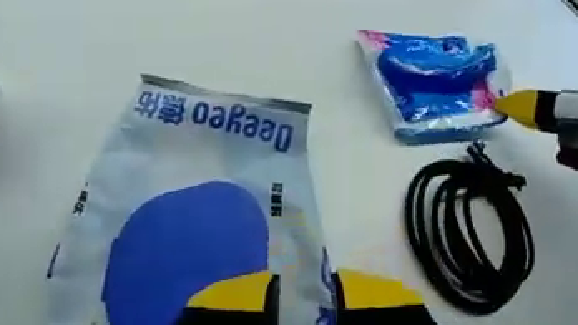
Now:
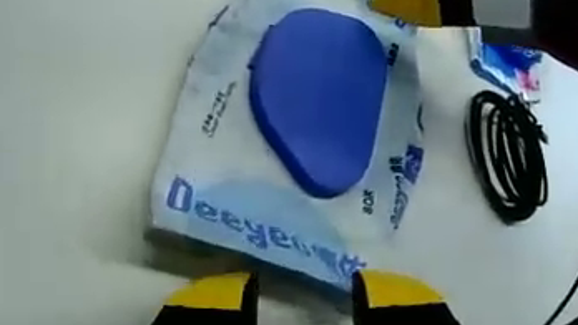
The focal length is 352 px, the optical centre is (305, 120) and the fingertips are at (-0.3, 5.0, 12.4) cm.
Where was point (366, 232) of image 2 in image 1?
out of view
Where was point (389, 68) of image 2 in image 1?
[273, 221]
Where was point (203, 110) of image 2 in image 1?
out of view
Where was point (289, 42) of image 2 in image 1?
[138, 251]
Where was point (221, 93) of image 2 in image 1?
out of view
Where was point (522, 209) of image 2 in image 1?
[501, 291]
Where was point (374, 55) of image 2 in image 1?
[249, 215]
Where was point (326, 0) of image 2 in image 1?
[173, 175]
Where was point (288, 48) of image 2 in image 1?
[138, 260]
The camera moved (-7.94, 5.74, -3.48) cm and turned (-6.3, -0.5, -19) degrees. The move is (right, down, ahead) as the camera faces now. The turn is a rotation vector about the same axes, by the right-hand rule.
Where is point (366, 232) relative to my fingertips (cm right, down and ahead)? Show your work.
Same point in image 1: out of view, so can't triangulate
Estimated depth ~ 15.2 cm
Right of the camera ~ 2.7 cm
Down from the camera ~ 5.1 cm
From the fingertips = (right, down, depth) - fingertips = (2.7, 5.1, 15.2) - (-0.3, 5.0, 12.4) = (3.0, 0.1, 2.8) cm
Between the fingers? no
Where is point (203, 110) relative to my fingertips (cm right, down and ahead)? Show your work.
Same point in image 1: out of view, so can't triangulate
Estimated depth ~ 13.5 cm
Right of the camera = (x - centre x) * depth / focal length = (203 - 305) * 13.5 / 352 = -3.9 cm
Down from the camera = (y - centre y) * depth / focal length = (110 - 120) * 13.5 / 352 = -0.4 cm
From the fingertips = (right, down, depth) - fingertips = (-3.9, -0.4, 13.5) - (-0.3, 5.0, 12.4) = (-3.6, -5.4, 1.1) cm
Between the fingers? no
